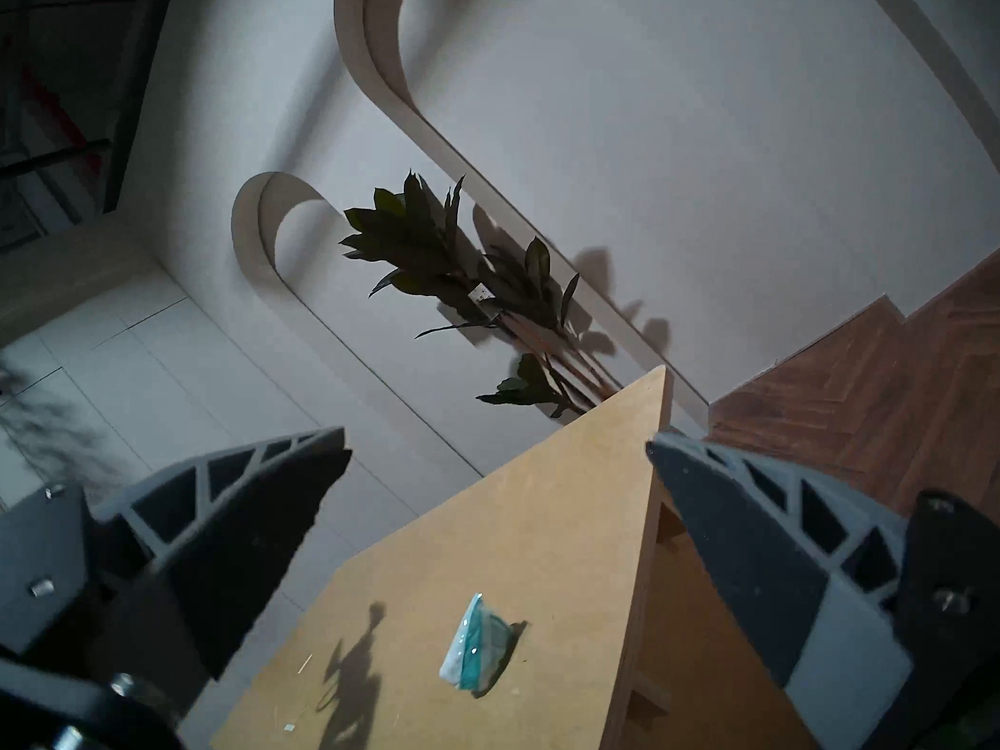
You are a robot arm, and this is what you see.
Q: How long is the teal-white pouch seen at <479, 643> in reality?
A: 7.5 cm
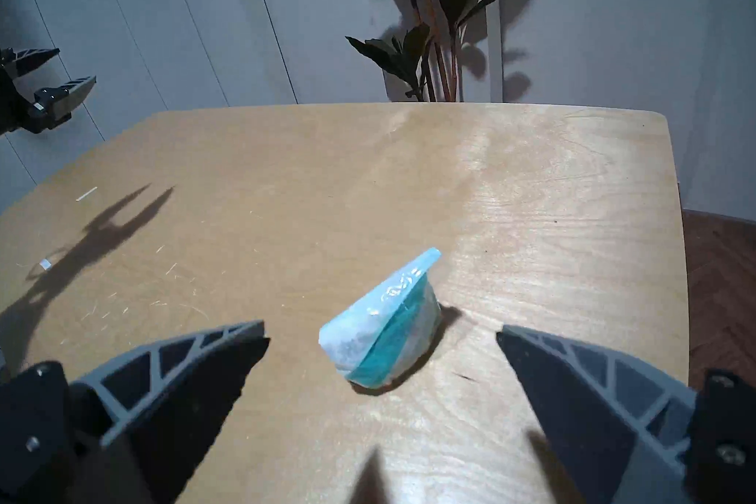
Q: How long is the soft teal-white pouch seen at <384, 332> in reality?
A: 6.8 cm
